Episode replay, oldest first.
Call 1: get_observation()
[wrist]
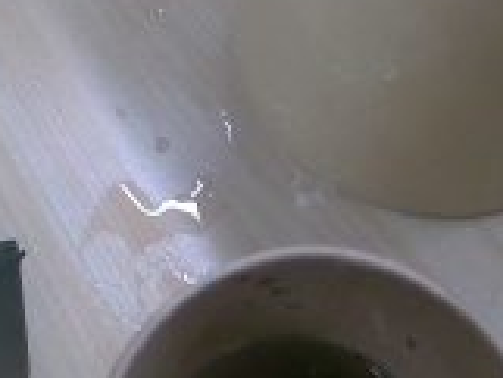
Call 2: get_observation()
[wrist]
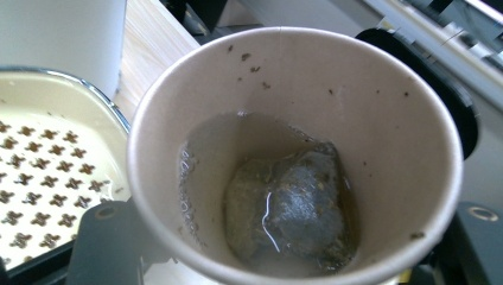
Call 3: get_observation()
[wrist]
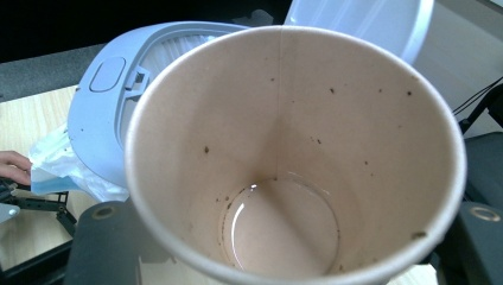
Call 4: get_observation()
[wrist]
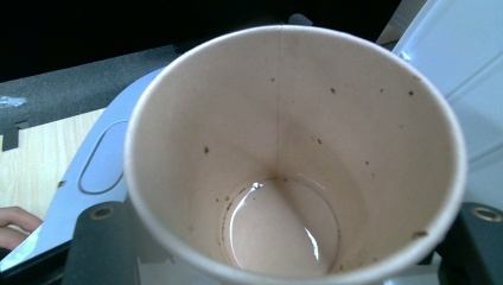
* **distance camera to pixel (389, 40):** 1.836 metres
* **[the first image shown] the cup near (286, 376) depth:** 0.150 metres
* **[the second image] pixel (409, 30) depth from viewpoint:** 1.175 metres
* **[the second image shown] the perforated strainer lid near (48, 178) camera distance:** 0.140 metres
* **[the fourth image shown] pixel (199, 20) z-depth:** 1.454 metres
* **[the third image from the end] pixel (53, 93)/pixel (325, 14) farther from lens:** pixel (325, 14)
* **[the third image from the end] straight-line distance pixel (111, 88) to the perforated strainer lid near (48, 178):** 0.180 metres
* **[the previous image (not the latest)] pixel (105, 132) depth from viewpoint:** 0.170 metres
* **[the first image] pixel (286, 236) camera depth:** 0.212 metres
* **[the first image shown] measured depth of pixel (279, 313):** 0.139 metres
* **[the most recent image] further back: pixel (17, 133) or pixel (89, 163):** pixel (17, 133)
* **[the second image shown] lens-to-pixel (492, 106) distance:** 1.039 metres
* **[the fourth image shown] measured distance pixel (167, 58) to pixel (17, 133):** 1.248 metres
